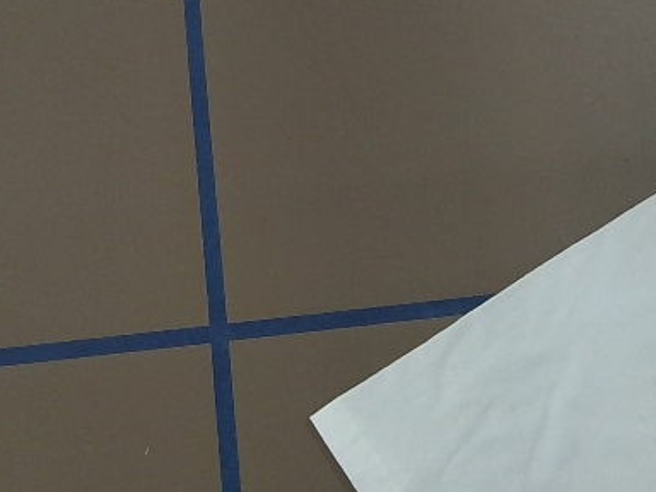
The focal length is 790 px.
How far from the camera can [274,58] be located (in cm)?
49.7

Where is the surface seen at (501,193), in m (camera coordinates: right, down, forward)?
(0.104, -0.031, 0.476)

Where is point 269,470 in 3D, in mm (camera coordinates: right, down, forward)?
(-31, 120, 425)

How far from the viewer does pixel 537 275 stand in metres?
0.462

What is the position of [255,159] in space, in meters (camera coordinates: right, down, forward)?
(-0.043, -0.052, 0.477)

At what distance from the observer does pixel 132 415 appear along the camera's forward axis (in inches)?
16.95

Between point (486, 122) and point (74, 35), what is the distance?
260mm

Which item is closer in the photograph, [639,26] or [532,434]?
[532,434]

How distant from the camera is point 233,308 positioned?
45.0 cm

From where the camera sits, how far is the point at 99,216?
462mm

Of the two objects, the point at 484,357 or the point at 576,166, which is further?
the point at 576,166

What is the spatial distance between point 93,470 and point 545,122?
0.332 metres

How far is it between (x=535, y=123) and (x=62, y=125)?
287 millimetres

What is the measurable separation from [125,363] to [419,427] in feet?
0.542

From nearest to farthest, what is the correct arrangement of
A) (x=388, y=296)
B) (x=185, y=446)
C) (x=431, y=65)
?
(x=185, y=446)
(x=388, y=296)
(x=431, y=65)

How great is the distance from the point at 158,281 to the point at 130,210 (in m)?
0.046

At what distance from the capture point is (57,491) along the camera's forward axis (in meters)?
0.418

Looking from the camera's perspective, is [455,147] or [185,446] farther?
[455,147]

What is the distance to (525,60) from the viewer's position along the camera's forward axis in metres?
0.503

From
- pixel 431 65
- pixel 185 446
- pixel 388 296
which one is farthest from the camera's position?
pixel 431 65

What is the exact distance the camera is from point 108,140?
476mm

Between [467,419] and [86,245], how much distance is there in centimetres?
23.6

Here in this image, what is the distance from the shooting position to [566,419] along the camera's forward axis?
0.438 m
